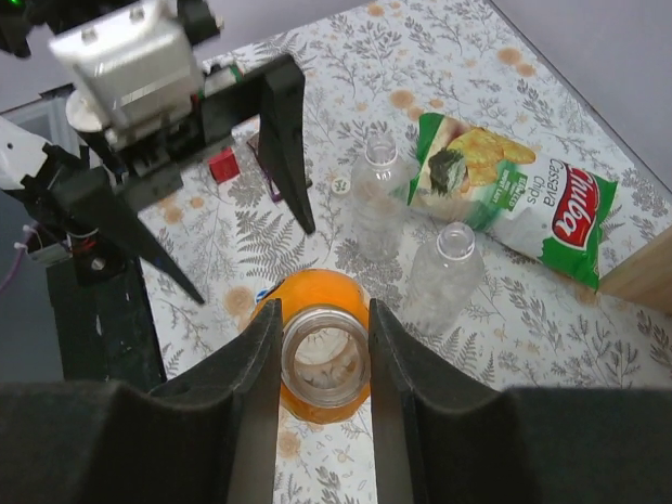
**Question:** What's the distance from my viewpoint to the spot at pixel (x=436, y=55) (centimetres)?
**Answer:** Somewhere near 72.6cm.

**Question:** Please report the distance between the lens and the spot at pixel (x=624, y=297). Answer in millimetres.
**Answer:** It's 519mm away.

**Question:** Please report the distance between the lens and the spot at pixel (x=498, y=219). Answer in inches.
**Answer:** It's roughly 19.8in from the lens.

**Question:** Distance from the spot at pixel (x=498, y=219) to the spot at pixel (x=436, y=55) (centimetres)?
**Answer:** Close to 37.3cm.

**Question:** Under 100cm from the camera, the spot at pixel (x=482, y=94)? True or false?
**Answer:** True.

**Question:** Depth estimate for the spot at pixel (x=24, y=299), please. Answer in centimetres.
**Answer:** Roughly 58.8cm.

